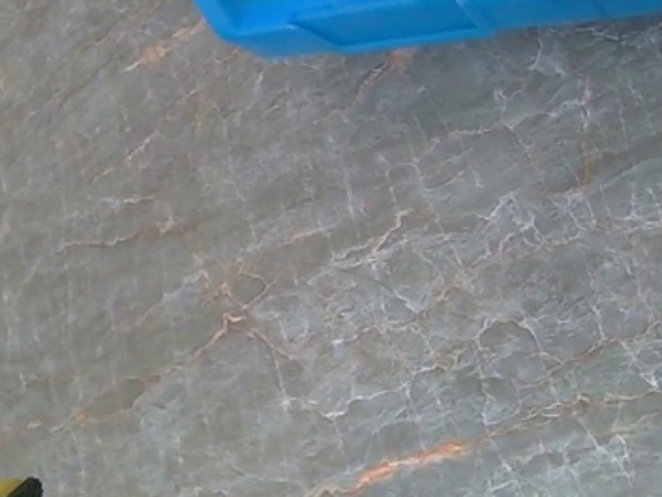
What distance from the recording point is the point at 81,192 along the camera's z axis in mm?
439

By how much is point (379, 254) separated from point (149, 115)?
0.571 feet

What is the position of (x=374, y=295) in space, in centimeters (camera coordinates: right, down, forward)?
(1.8, 2.0, 31.4)

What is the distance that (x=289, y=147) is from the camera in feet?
1.148

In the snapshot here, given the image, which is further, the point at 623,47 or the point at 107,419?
the point at 107,419

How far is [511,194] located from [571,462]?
101mm

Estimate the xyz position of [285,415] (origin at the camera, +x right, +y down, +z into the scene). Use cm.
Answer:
(-2.0, 7.6, 33.4)

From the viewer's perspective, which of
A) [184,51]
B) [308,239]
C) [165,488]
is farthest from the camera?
[184,51]

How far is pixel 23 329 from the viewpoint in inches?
18.07

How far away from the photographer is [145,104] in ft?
1.360

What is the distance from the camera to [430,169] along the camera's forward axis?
0.304 metres

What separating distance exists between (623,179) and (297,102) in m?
0.158

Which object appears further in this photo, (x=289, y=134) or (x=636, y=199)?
(x=289, y=134)

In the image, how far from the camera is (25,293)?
462 mm

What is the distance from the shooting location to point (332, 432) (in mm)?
319

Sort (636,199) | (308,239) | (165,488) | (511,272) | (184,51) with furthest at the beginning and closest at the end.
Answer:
(184,51) > (165,488) > (308,239) > (511,272) > (636,199)

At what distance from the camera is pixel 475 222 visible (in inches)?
11.42

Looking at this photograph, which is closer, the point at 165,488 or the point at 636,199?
the point at 636,199

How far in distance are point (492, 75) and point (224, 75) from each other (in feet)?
0.494

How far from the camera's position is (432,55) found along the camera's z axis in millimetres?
310

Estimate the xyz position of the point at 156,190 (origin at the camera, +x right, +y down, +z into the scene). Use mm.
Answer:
(-95, -32, 400)

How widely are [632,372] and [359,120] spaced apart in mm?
156

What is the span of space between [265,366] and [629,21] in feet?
0.697
